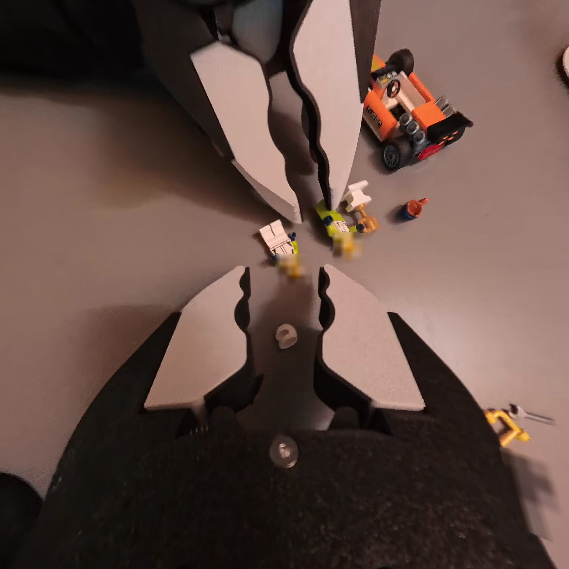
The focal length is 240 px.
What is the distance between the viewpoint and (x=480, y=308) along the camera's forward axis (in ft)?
0.519

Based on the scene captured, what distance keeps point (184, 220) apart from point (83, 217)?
0.237 feet

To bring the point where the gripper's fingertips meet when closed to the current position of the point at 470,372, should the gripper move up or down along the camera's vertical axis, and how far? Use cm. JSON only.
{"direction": "down", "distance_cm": 6.4}

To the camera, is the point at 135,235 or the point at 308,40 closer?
the point at 308,40

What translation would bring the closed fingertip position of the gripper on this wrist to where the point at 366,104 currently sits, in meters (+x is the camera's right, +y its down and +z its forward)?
(0.060, -0.123, 0.031)

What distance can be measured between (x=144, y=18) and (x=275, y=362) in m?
0.168

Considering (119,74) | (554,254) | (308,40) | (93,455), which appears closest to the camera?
(93,455)

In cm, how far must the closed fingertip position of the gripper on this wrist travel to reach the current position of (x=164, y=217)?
9.8

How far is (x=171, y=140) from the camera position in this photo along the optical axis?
0.185 metres

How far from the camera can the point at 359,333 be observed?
3.29 inches

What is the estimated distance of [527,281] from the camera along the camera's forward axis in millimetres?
162

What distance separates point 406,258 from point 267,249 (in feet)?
0.317

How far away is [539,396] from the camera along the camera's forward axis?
14.7cm

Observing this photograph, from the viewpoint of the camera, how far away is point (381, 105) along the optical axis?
0.169m

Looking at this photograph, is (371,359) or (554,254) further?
(554,254)

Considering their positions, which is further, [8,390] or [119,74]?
[119,74]

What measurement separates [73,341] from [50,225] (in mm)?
86

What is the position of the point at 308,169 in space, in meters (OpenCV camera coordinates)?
(0.018, -0.086, 0.180)

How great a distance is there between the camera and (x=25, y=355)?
0.150m

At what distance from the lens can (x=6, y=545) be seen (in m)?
0.116

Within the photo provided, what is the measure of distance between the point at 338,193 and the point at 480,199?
0.116 m

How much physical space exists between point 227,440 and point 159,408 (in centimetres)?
2.2

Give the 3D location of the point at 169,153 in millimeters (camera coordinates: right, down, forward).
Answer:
(-88, -100, 182)

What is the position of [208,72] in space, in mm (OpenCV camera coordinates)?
(-32, -90, 101)

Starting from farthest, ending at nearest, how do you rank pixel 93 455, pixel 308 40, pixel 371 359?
pixel 308 40
pixel 371 359
pixel 93 455

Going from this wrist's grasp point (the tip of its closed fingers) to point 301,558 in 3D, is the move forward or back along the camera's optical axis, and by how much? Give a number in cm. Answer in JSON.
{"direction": "back", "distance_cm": 10.7}

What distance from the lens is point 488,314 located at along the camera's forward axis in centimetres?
15.8
